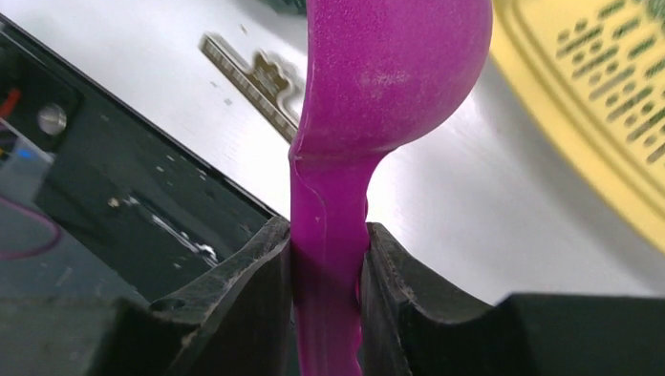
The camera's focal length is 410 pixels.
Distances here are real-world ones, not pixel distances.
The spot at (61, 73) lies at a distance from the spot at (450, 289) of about 17.7 in.
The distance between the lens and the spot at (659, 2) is 10.0 in.
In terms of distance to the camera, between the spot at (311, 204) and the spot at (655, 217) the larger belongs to the spot at (655, 217).
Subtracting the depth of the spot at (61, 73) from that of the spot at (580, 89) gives -7.8 in.
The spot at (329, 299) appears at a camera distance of 4.7 in.
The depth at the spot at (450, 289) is 3.2 in.
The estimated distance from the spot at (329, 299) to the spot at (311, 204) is 1.2 in.
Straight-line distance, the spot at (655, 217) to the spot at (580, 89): 2.9 in.
